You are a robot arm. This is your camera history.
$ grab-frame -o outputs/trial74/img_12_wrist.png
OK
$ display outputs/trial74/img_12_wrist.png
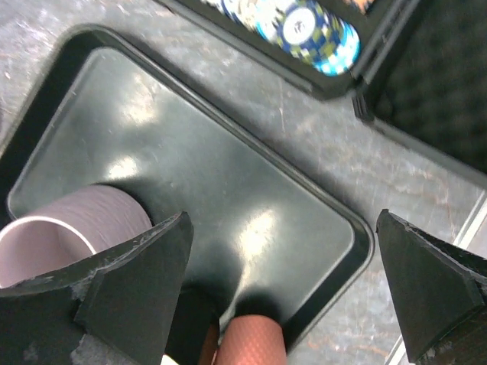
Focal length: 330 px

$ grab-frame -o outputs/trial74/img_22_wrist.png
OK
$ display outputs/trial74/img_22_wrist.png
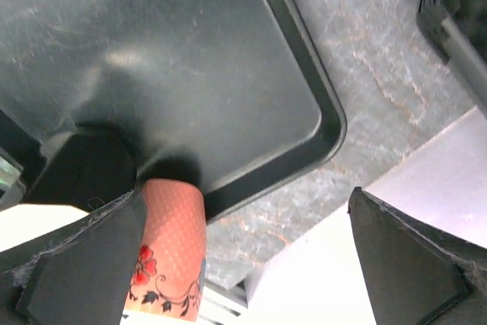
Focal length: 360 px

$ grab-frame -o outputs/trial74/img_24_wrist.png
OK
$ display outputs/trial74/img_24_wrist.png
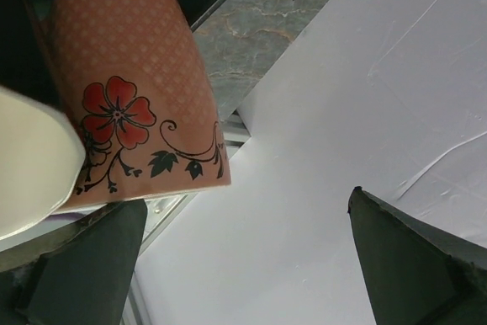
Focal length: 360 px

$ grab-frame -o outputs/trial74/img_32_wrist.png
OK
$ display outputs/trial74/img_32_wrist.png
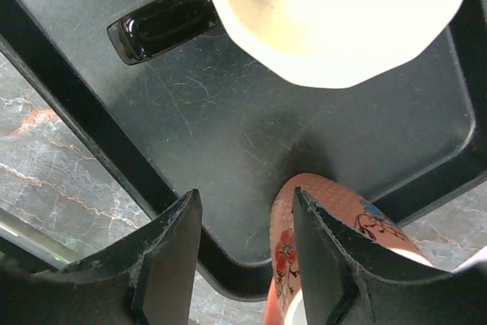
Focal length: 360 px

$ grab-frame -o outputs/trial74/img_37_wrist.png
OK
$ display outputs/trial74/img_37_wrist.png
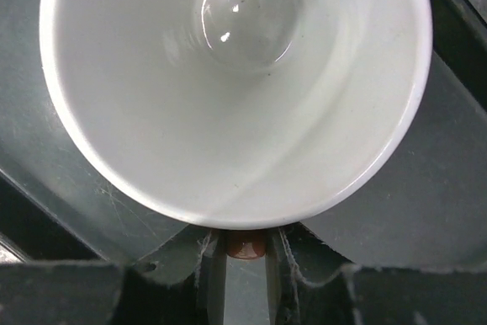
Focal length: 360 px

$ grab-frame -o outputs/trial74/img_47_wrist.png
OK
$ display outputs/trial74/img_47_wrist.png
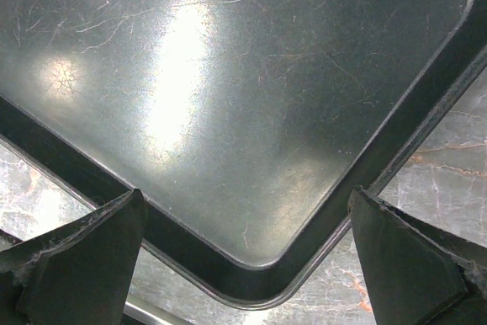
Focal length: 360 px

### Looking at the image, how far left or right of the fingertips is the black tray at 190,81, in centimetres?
I'd say 3.4 centimeters left.

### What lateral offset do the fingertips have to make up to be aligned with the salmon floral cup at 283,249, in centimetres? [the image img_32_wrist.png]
About 2.0 centimeters right, I think.

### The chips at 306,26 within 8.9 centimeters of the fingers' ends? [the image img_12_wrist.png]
No.

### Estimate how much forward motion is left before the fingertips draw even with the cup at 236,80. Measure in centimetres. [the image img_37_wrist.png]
Approx. 4.4 centimeters.

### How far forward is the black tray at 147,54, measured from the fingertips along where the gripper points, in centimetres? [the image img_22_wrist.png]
Estimated 14.6 centimeters.

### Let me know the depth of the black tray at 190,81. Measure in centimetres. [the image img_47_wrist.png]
It's about 21.8 centimeters away.

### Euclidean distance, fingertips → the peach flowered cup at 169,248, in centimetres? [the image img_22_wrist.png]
13.9 centimeters from the fingertips.

